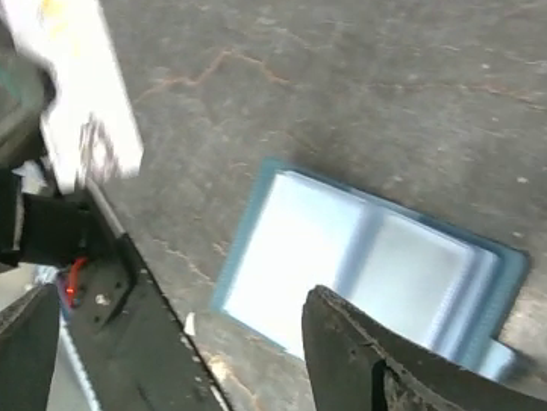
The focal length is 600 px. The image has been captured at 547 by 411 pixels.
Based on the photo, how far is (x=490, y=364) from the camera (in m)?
0.287

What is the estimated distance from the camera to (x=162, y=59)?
20.12 inches

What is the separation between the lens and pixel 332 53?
0.387 meters

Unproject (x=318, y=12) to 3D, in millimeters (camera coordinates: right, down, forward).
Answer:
(28, -126, 401)

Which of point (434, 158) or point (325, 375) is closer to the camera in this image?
point (325, 375)

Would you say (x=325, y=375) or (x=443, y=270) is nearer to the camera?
(x=325, y=375)

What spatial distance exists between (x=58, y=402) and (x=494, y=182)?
0.423 meters

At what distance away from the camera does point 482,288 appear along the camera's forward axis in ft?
0.948

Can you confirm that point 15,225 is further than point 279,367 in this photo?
Yes

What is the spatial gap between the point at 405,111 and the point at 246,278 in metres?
0.131

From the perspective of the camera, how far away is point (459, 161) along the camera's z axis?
0.319 metres

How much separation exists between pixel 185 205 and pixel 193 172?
0.087 feet

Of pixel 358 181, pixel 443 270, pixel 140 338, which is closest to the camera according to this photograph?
pixel 443 270

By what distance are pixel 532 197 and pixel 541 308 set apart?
5.1cm

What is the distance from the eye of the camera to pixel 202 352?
416 millimetres

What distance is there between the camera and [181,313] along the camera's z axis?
0.438 meters

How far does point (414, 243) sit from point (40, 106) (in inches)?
7.82

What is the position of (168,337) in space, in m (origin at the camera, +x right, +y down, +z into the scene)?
(-0.079, 0.100, 0.440)

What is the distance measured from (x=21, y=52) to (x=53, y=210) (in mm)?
322

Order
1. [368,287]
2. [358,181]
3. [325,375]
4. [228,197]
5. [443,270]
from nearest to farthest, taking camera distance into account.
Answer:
[325,375] < [443,270] < [368,287] < [358,181] < [228,197]

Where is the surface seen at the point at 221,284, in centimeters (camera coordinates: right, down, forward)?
(-3.2, 4.8, 36.2)

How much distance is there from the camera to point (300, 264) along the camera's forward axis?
34.4 cm

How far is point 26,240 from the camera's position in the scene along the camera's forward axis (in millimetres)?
474
